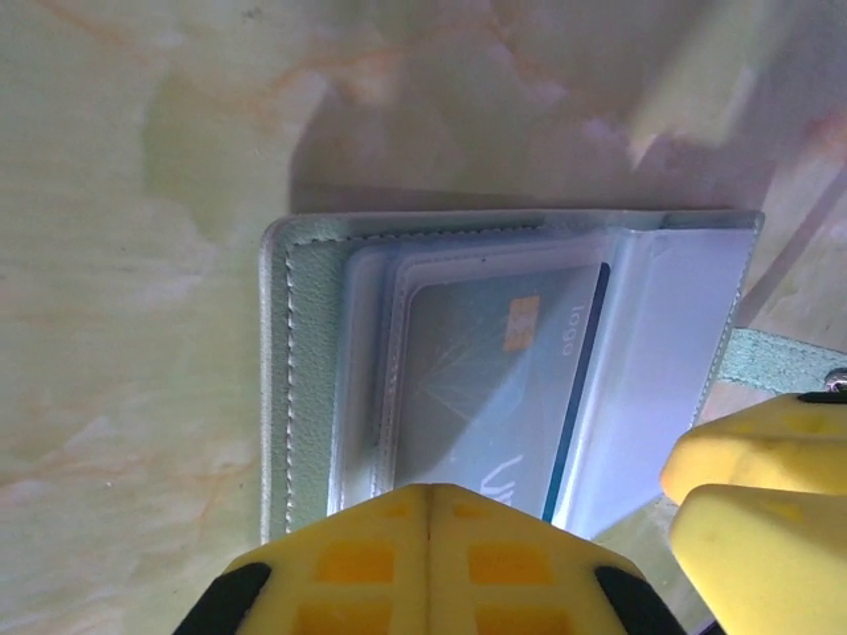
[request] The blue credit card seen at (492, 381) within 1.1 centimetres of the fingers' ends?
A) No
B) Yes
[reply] A
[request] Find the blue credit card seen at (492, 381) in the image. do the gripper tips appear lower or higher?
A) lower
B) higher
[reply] A
